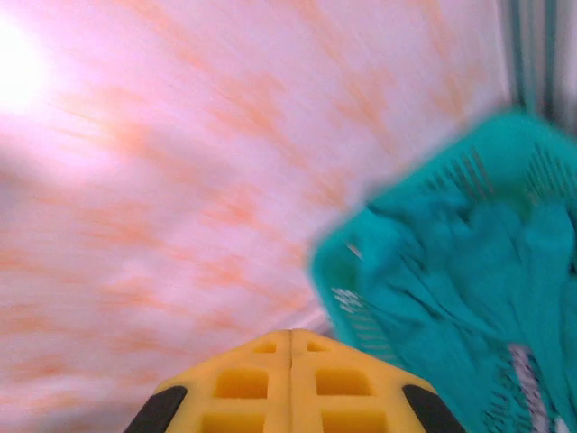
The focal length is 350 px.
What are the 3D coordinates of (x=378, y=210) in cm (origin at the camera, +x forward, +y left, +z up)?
(35.6, -8.7, 0.3)

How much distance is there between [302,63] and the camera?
0.785 ft

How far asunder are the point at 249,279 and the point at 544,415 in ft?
0.971

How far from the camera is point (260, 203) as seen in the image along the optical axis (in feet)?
1.051

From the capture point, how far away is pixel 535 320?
0.314 meters

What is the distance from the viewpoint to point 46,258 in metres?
0.277

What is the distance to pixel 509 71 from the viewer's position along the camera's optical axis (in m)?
0.311

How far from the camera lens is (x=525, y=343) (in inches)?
12.41

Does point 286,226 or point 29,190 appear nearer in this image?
point 29,190

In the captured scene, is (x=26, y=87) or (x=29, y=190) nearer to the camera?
(x=26, y=87)

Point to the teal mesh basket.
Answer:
[348,271]

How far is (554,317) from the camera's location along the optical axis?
305 mm

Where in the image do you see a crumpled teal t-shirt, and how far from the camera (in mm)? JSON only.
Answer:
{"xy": [487, 280], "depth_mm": 355}

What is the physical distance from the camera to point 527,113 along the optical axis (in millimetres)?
322

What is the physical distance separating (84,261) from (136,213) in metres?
0.066

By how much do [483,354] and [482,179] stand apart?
0.175 metres

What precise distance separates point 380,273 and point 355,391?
294mm

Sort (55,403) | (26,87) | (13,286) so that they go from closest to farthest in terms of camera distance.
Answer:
(26,87)
(13,286)
(55,403)

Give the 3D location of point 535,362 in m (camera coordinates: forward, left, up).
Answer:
(0.308, -0.214, -0.131)
